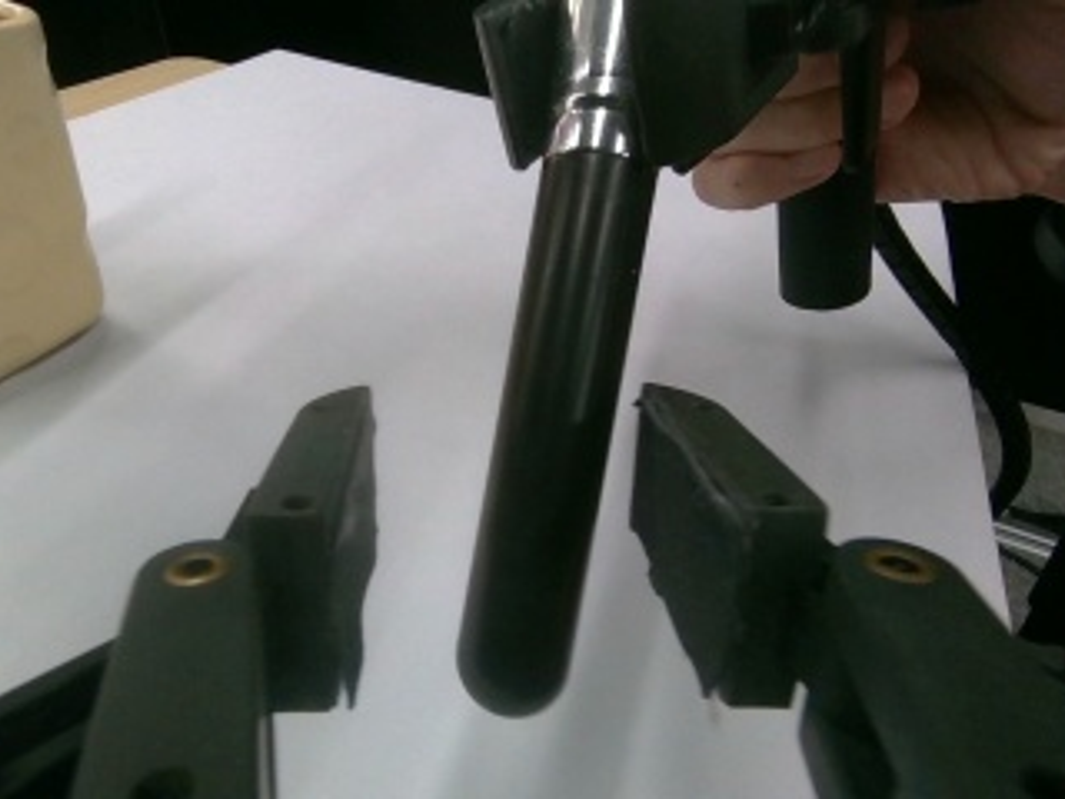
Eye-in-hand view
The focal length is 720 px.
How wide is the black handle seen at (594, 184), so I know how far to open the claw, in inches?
0.6 in
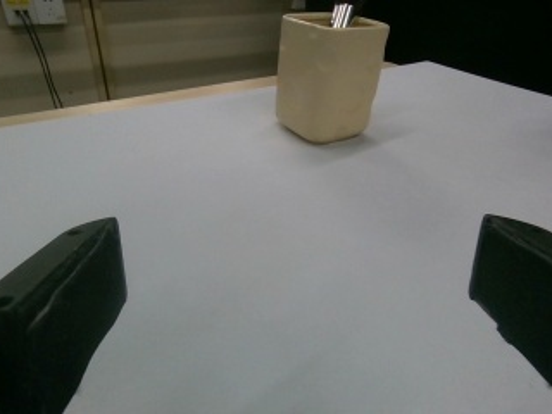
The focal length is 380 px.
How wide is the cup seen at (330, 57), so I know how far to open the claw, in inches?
3.7 in
